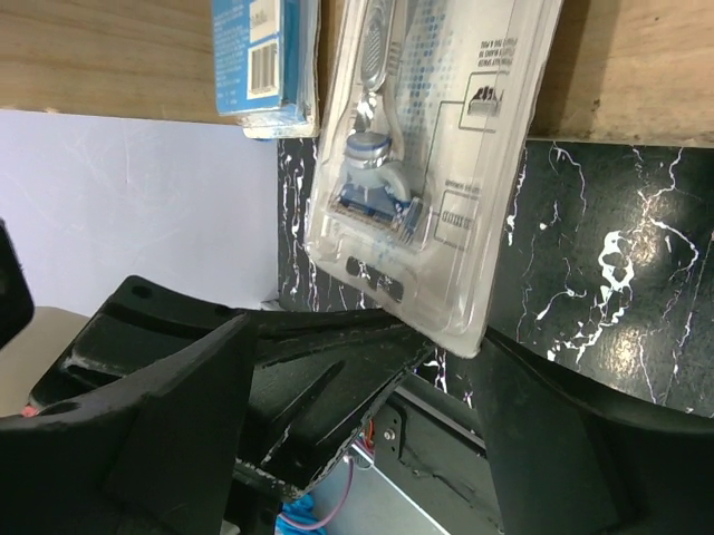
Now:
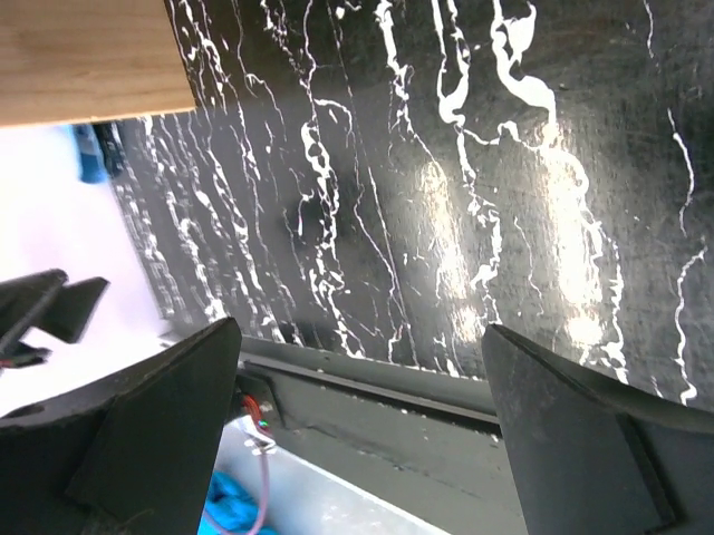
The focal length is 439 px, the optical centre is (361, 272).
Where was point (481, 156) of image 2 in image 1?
out of view
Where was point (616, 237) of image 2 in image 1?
out of view
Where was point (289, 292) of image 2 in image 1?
hidden
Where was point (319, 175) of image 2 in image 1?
[604, 284]
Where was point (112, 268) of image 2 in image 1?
[244, 225]
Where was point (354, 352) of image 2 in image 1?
hidden
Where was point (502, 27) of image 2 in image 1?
out of view
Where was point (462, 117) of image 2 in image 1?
out of view
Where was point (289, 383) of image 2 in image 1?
[427, 427]
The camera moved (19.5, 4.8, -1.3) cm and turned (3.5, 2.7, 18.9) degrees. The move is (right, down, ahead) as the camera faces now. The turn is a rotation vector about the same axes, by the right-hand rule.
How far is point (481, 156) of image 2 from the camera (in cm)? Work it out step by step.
Same point in image 1: out of view, so can't triangulate
Depth by eye ~ 24.3 cm
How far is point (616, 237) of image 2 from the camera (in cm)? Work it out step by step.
Same point in image 1: out of view, so can't triangulate
Depth by eye ~ 20.9 cm
